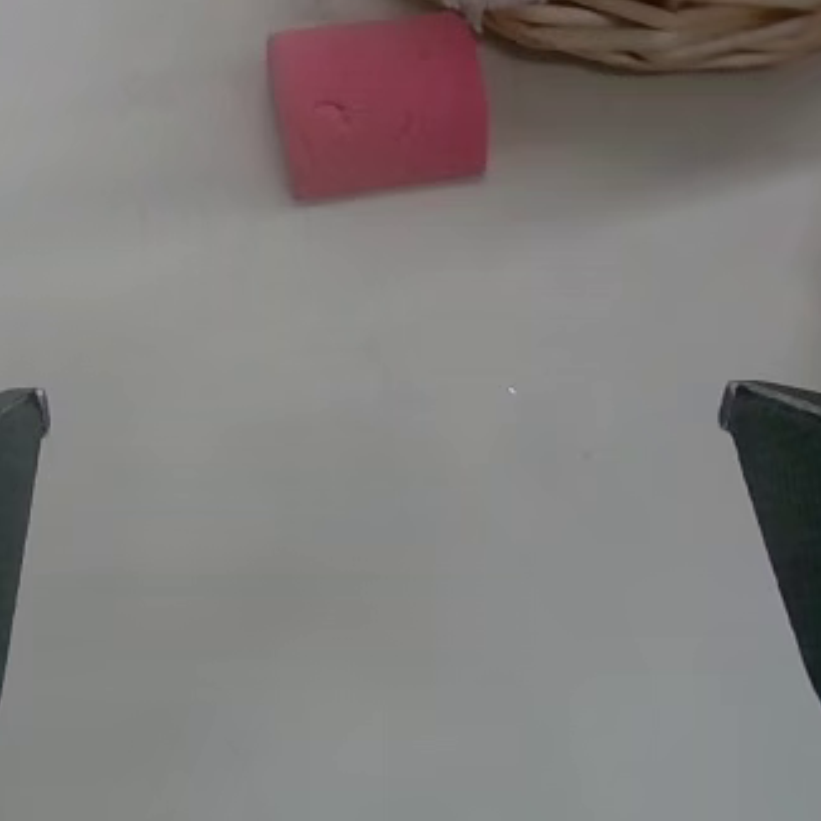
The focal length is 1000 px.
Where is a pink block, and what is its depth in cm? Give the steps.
Position in the image: (379, 101)
Endpoints: (281, 119), (482, 89)
Size in pixels = sqrt((482 - 281)^2 + (119 - 89)^2) = 203 px
Actual size ≈ 4.8 cm
Depth = focal length * actual size / size in pixels = 1000 * 4.8 / 203 = 23.6 cm
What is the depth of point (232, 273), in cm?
23.1
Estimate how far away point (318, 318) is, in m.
0.222
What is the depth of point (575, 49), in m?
0.251
